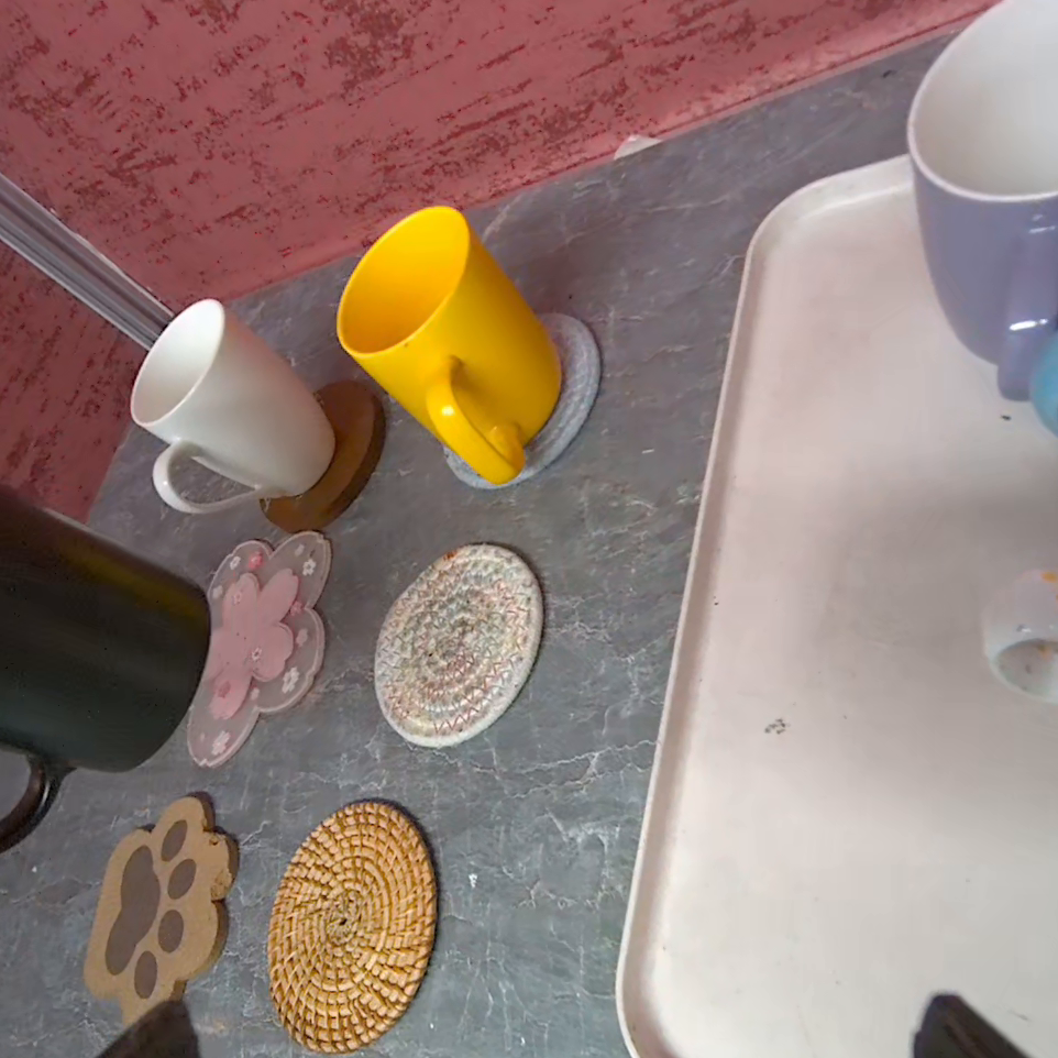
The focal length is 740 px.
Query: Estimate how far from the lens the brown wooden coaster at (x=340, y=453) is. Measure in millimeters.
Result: 497 mm
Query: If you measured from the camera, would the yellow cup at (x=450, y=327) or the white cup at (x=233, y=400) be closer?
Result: the yellow cup
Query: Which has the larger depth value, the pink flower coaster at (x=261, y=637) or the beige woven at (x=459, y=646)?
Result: the pink flower coaster
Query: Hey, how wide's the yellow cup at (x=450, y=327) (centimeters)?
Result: 7.6 cm
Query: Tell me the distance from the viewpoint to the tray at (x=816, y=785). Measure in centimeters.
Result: 27.2 cm
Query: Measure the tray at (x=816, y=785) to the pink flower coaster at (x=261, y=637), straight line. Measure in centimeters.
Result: 35.7 cm
